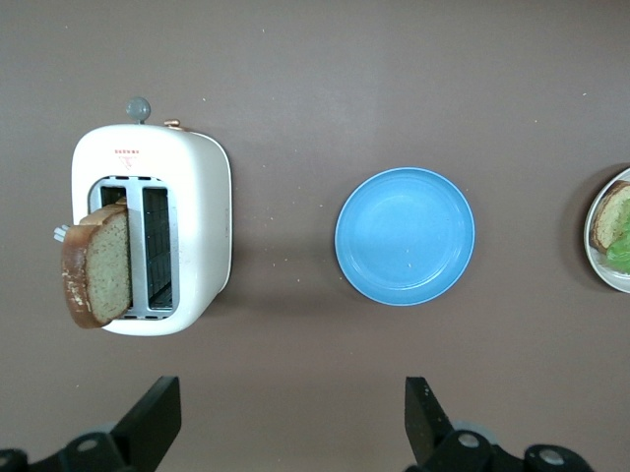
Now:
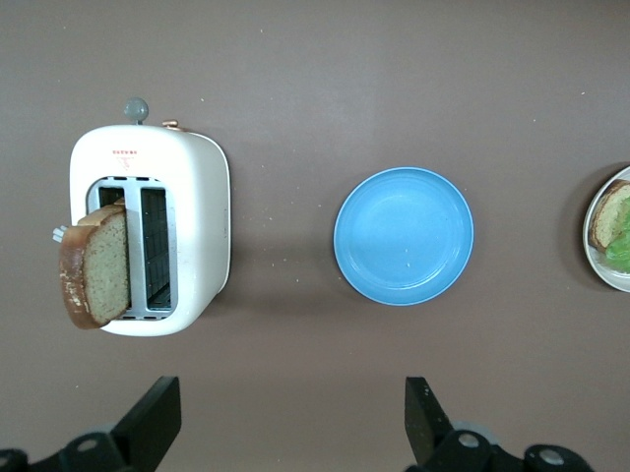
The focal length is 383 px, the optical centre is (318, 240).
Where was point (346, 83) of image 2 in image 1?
[348, 83]
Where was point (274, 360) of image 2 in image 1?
[274, 360]
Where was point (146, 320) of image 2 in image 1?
[147, 319]
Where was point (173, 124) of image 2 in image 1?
[175, 123]
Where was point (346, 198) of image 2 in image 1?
[348, 198]
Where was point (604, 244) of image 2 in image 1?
[605, 245]
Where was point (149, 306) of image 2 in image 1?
[150, 305]
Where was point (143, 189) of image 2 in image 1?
[144, 188]
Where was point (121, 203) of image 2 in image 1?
[123, 202]
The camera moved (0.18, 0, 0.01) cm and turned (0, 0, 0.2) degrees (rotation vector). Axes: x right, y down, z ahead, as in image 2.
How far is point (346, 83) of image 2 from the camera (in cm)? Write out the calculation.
Same point in image 1: (348, 83)
Lens distortion: small
Without the rotation = (348, 83) rotated by (0, 0, -0.2) degrees = (347, 83)
Shift in x = 347 - 346 = 1 px, too small to triangulate
Depth ≈ 52.0 cm
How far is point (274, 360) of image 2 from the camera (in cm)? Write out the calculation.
Same point in image 1: (274, 360)
Lens distortion: small
Without the rotation = (274, 360) rotated by (0, 0, -0.2) degrees = (274, 360)
Shift in x = 274 - 274 = 0 px, too small to triangulate
Depth ≈ 59.1 cm
